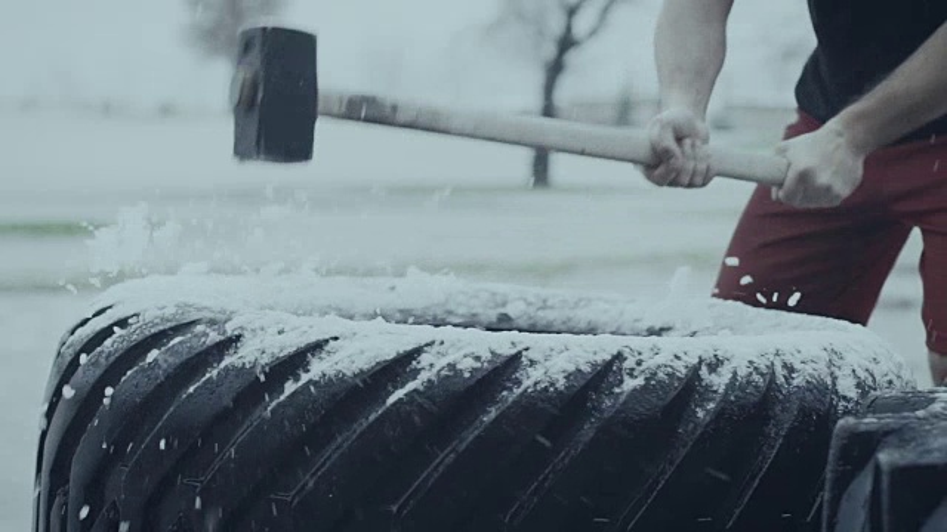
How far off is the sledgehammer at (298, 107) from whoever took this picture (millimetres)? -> 2826
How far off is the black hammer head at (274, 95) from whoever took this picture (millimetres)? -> 2805
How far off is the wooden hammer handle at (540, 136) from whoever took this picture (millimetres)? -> 3057
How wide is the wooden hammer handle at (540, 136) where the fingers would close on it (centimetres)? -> 4.0
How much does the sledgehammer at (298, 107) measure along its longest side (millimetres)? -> 774
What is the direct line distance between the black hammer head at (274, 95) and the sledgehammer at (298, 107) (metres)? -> 0.040
